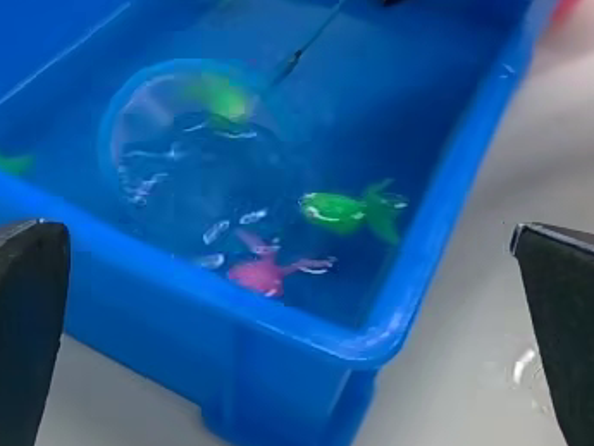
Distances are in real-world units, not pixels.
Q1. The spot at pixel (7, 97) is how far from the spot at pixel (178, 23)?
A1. 10.1 cm

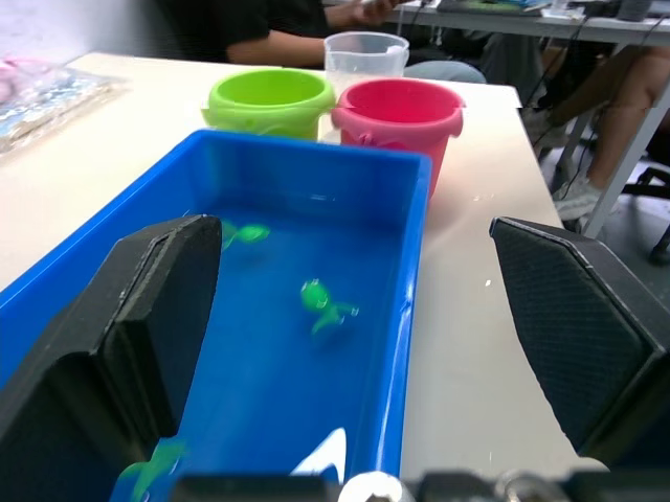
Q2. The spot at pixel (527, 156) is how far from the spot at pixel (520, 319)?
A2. 45.5 cm

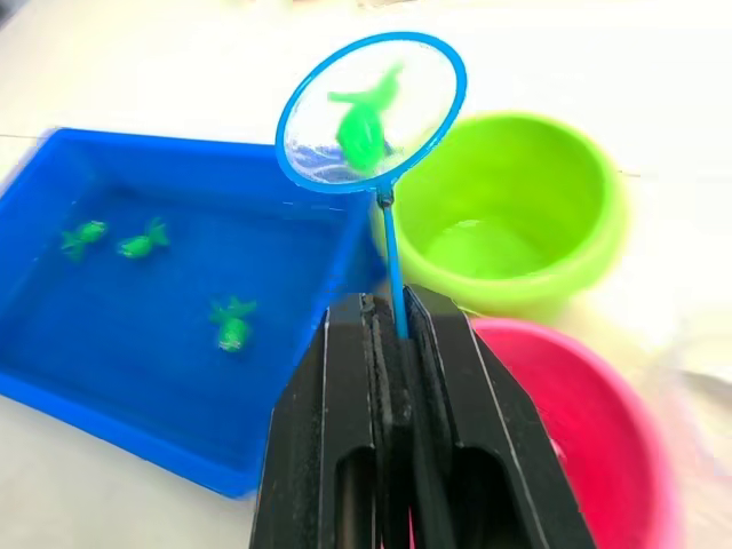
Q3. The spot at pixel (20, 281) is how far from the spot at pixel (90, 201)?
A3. 8.6 cm

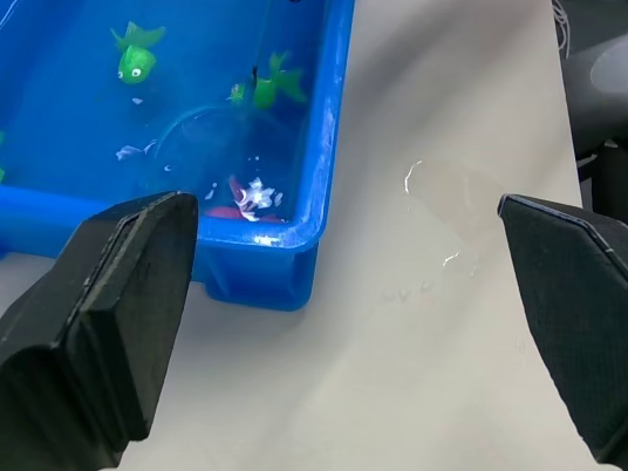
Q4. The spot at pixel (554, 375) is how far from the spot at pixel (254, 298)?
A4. 15.3 cm

